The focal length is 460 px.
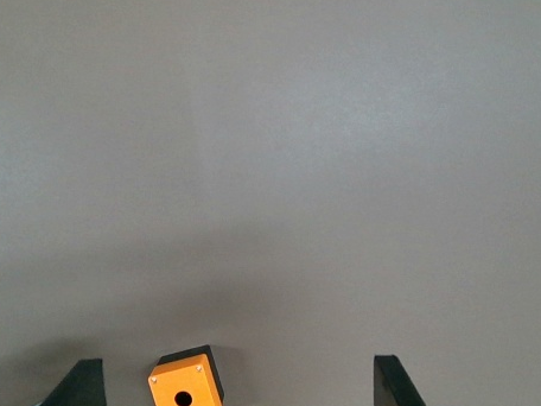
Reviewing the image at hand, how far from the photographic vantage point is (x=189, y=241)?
0.619 m

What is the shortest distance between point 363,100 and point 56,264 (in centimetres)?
46.9

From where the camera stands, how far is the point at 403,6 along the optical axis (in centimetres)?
58.4

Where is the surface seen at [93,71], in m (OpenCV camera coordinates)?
(-0.234, -0.173, 0.601)

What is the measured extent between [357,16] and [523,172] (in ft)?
0.979

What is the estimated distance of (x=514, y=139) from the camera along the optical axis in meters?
0.596

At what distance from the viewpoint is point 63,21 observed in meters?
0.596

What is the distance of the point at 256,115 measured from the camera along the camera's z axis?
601 millimetres

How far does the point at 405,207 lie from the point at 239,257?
231 mm

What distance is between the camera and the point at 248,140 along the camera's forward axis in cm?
60.4

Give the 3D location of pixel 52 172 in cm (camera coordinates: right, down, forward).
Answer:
(-29.3, -4.1, 61.5)

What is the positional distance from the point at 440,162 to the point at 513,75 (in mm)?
144

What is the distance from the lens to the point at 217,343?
631mm

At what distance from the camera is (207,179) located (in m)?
0.610

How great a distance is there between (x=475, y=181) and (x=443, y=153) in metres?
0.056

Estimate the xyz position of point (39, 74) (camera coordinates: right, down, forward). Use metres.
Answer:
(-0.307, -0.171, 0.603)

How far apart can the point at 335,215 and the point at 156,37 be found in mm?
331

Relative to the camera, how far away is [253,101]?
0.600 m
